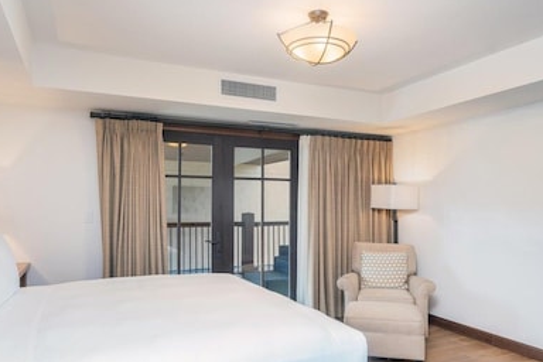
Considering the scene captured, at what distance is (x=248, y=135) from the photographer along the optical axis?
451 centimetres

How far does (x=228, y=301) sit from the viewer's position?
2.36m

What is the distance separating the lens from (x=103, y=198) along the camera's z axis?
3.74m

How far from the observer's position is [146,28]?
2888mm

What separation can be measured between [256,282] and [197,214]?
1.04 metres

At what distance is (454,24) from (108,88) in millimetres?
2624

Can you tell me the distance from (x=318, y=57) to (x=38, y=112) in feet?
8.74

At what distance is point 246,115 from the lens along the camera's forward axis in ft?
13.2

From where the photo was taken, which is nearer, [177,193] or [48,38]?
[48,38]

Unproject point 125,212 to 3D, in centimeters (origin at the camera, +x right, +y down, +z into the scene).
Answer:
(-135, 30, 377)

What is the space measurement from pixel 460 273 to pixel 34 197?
4.21 meters

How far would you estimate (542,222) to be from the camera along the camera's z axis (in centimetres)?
346

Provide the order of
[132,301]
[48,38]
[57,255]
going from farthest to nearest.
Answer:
[57,255]
[48,38]
[132,301]

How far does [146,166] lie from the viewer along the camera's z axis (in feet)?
12.7

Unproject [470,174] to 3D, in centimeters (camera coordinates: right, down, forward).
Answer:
(202, -6, 413)

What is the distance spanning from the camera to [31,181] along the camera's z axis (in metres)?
3.68

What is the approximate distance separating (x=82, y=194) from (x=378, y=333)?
293cm

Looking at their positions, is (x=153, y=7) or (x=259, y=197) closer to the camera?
(x=153, y=7)

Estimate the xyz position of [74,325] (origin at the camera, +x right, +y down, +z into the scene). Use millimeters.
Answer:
(-927, 684, 1903)

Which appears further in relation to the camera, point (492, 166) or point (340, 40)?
point (492, 166)

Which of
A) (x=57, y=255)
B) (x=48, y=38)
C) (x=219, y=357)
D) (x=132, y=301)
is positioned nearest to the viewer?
(x=219, y=357)

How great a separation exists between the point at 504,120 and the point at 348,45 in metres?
2.09

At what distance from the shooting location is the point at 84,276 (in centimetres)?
378
